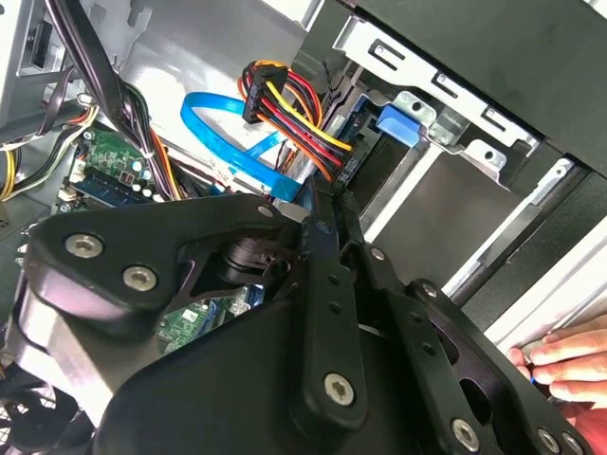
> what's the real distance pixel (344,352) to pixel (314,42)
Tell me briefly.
Estimated: 99 mm.
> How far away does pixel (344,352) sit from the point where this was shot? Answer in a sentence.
I'd say 73 mm.
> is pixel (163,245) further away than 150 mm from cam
no
